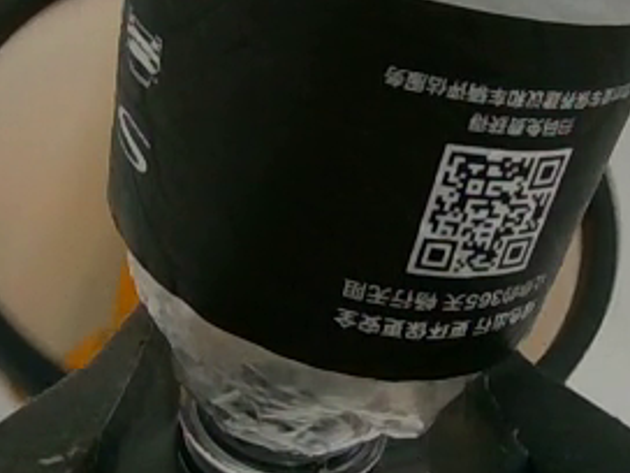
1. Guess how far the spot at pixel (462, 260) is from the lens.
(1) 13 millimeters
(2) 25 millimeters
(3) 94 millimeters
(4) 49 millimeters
(3) 94 millimeters
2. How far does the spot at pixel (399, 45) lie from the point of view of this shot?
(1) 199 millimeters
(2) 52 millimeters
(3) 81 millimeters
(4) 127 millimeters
(3) 81 millimeters
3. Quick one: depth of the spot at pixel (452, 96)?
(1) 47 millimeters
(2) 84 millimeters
(2) 84 millimeters
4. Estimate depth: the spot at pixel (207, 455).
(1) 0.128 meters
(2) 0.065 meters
(1) 0.128 meters
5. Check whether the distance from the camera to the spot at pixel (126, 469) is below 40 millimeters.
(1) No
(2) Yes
(1) No
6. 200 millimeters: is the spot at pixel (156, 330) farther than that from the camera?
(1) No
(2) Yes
(1) No
